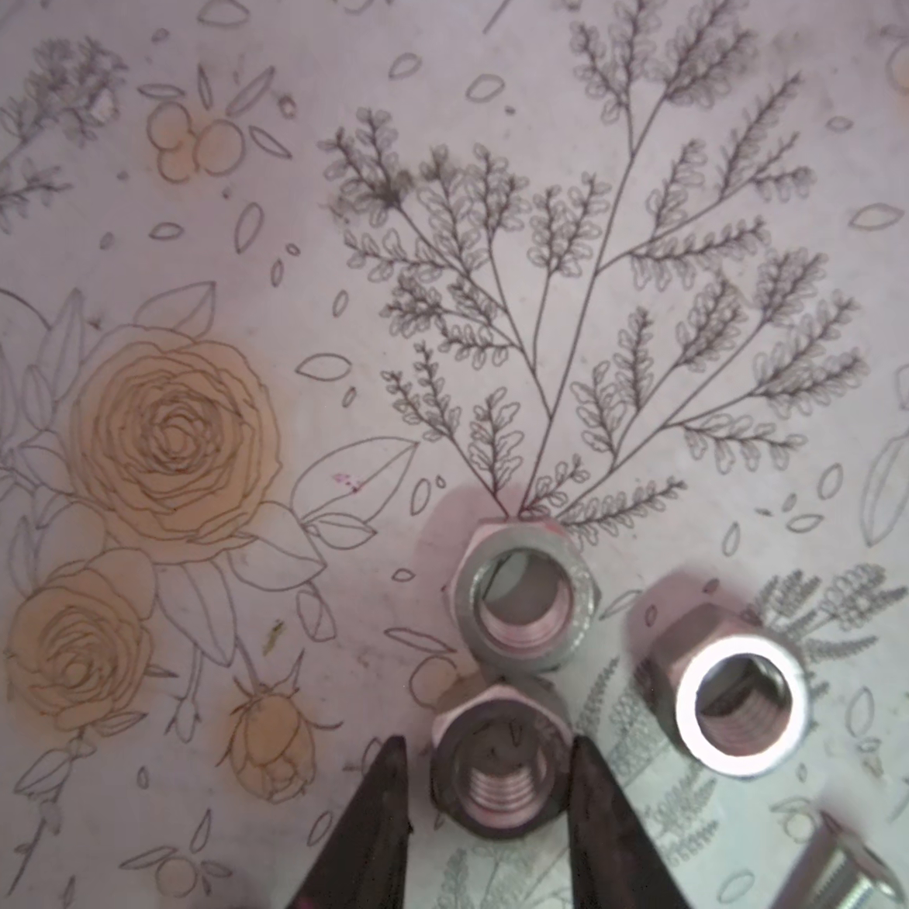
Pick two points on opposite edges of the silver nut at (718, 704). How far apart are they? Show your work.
Real size ≈ 2.3 cm
Edge pixels: (685, 749), (769, 637)
Size in pixels = sqrt((769 - 685)^2 + (749 - 637)^2) = 140 px
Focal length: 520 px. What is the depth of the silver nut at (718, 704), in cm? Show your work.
Depth = focal length * real size / size in pixels = 520 * 2.3 / 140 = 8.5 cm
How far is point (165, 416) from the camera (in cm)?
9.2
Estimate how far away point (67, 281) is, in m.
0.091
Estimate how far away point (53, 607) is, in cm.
9.2
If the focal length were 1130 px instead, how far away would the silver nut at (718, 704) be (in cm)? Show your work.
Depth = focal length * real size / size in pixels = 1130 * 2.3 / 140 = 18.6 cm
